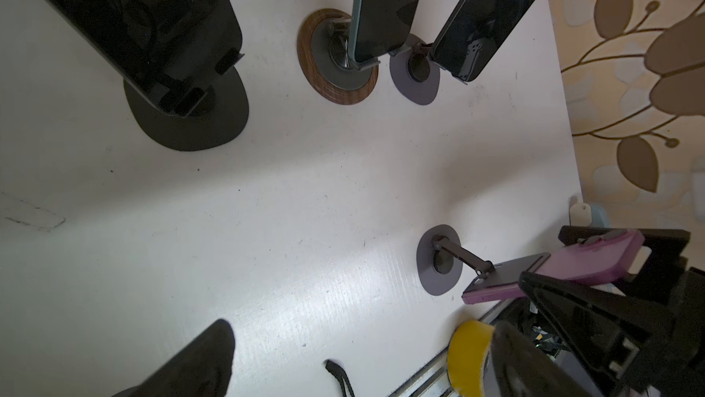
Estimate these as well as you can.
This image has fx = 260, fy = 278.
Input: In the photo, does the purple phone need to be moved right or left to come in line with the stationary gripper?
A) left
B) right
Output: A
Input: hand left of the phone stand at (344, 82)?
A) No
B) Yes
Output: A
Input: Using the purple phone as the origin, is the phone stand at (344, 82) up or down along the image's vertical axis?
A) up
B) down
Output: A
